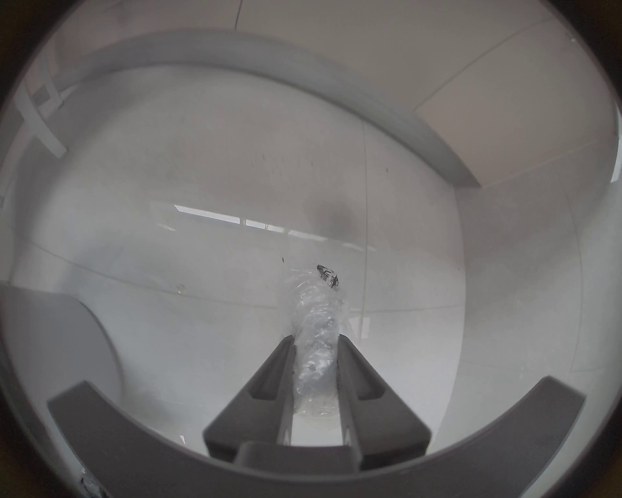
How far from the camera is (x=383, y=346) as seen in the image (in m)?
0.263

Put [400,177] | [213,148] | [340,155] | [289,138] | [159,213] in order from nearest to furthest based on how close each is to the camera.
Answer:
[159,213]
[213,148]
[289,138]
[340,155]
[400,177]

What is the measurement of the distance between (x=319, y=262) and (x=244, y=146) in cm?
20.3

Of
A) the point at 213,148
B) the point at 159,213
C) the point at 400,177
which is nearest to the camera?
the point at 159,213

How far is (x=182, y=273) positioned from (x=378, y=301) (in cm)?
29.3

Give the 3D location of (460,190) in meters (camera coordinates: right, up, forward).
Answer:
(0.585, 0.227, 0.500)

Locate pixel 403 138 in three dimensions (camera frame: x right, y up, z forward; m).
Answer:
(0.266, 0.315, 0.391)

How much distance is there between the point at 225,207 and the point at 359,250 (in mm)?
209

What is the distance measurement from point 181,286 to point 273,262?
11.6cm

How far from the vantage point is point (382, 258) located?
0.288 metres

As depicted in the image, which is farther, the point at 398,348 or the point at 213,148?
the point at 398,348

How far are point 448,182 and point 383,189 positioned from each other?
0.438m

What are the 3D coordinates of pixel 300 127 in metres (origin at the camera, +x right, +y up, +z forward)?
(-0.019, 0.216, 0.260)

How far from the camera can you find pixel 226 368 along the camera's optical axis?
16.7 cm

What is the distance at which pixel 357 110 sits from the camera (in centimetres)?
33.6

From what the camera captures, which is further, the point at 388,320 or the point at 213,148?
the point at 388,320

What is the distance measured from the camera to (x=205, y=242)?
180 mm

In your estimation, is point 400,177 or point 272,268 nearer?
point 272,268

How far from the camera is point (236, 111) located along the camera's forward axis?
216 millimetres

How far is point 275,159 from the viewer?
23.1 centimetres

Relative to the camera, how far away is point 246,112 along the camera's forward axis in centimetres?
22.3

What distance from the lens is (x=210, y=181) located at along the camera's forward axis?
190 mm

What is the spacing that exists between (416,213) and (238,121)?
1.358 feet
